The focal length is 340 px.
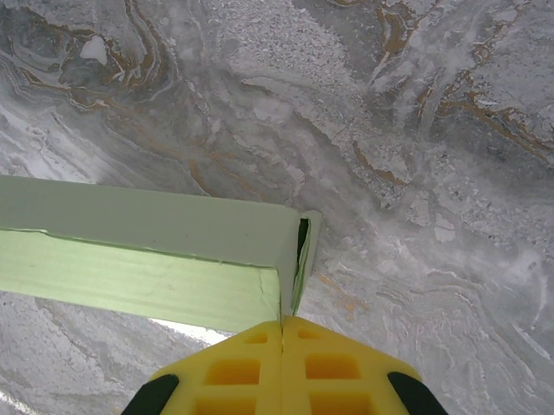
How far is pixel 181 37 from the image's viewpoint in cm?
22.3

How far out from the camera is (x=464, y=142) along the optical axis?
193 mm

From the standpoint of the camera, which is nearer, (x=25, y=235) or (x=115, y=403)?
(x=25, y=235)

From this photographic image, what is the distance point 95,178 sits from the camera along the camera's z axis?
0.763 feet

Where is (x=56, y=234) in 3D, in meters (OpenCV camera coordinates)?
(-0.061, 0.008, 0.093)

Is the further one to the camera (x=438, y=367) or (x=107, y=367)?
(x=107, y=367)

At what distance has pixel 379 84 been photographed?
0.201 metres

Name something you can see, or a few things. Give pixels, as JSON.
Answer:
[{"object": "box", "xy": [155, 228]}]

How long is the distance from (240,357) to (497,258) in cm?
17.8

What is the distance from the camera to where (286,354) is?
7.1 cm

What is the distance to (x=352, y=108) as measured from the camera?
204 mm

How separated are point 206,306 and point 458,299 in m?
0.161

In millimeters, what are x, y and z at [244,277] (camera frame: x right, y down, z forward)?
(-8, 17, 85)

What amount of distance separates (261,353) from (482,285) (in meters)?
0.169

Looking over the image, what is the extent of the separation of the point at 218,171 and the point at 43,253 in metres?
0.128

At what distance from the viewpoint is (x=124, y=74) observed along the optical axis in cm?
23.0

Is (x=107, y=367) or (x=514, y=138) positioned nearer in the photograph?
(x=514, y=138)

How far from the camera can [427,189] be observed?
19.6cm
